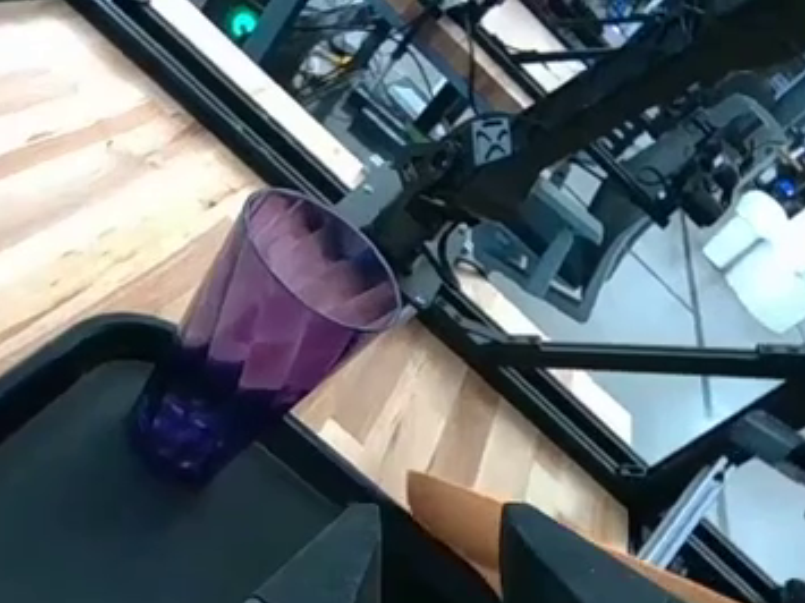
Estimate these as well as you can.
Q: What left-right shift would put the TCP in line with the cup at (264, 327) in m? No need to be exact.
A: 0.06 to the left
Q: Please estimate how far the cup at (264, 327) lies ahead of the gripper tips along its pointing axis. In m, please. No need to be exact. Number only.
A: 0.23
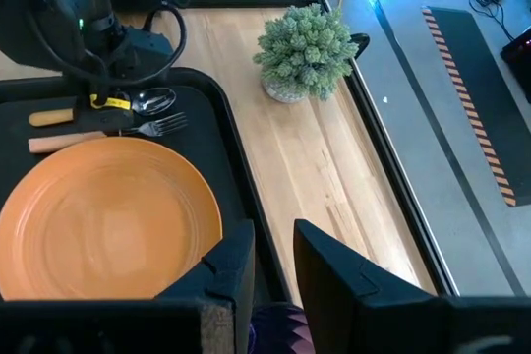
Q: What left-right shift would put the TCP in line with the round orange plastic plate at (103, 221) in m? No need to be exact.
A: 0.19 to the left
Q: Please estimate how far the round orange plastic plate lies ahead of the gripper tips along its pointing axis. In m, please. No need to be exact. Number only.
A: 0.26
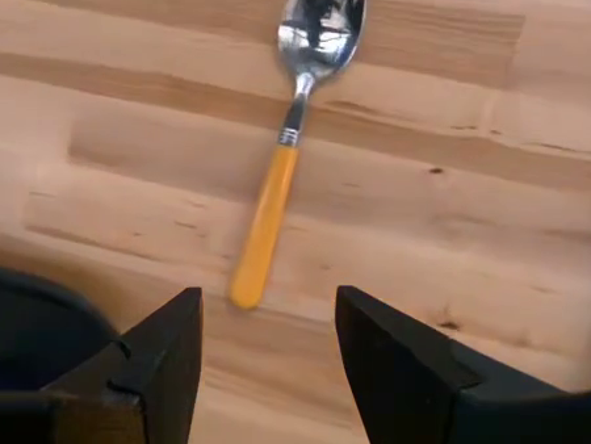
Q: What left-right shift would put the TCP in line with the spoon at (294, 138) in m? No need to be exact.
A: 0.02 to the right
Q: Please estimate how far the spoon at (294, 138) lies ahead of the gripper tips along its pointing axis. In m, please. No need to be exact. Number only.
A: 0.14
